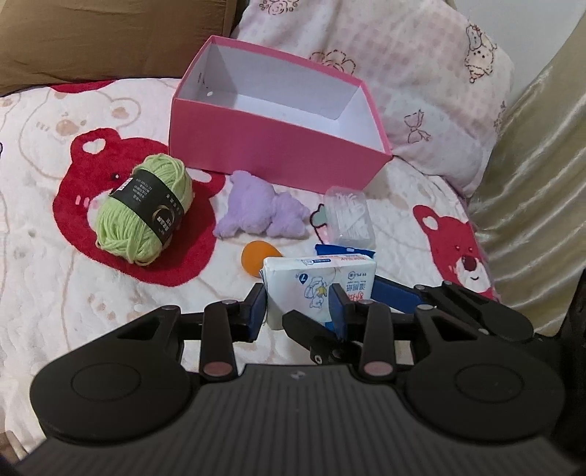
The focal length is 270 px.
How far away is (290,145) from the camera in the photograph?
0.32 metres

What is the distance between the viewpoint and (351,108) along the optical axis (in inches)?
18.86

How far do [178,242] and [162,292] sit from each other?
59 mm

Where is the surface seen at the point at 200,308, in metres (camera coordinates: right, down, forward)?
(-0.090, 0.079, 0.242)

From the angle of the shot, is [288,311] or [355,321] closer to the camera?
[355,321]

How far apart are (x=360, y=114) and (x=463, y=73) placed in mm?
295

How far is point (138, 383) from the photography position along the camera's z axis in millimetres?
48

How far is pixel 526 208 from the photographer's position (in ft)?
2.01

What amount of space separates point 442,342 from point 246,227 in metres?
0.26

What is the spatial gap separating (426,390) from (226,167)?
0.34 meters

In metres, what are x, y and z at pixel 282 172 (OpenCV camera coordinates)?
(-0.017, -0.072, 0.363)

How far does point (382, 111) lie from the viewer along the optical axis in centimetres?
49.9

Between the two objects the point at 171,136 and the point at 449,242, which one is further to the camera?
the point at 449,242

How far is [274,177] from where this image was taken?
0.37 meters

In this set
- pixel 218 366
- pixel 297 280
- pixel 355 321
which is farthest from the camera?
pixel 297 280

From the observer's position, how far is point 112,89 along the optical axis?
338 mm

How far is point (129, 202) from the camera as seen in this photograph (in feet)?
0.69

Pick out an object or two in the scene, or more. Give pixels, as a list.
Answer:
- bed (55,293)
